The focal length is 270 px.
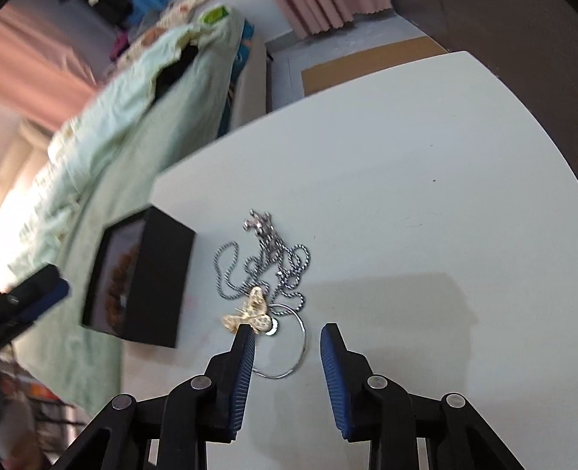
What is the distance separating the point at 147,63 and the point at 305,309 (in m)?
0.831

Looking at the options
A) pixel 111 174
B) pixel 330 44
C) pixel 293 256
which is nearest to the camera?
pixel 293 256

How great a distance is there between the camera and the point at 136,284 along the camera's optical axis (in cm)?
18.0

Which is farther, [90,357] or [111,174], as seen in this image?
[111,174]

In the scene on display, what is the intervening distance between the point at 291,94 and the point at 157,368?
1178mm

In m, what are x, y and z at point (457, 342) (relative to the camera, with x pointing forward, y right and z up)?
(0.109, 0.087, -0.052)

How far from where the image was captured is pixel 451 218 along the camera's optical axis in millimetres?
139

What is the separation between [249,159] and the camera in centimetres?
25.7

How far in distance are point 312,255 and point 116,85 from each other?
131.3cm

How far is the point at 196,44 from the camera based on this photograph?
0.657 m

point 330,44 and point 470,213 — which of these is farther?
point 330,44

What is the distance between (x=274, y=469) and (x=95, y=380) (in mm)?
291

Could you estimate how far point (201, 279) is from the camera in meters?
0.218

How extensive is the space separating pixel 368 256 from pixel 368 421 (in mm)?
110

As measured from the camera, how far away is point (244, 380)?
8.1cm

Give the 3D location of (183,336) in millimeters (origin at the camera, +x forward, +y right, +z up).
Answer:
(201, -90, -83)

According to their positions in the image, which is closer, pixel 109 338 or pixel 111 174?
pixel 109 338

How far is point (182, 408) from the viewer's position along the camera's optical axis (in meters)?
0.058

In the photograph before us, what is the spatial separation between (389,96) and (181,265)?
0.242 meters

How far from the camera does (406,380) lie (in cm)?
11.3

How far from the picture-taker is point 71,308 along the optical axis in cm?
36.6

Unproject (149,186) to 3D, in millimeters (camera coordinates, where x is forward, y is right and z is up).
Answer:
(373, -216, 81)

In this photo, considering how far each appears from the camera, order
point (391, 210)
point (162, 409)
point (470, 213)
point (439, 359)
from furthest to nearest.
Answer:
point (391, 210)
point (470, 213)
point (439, 359)
point (162, 409)
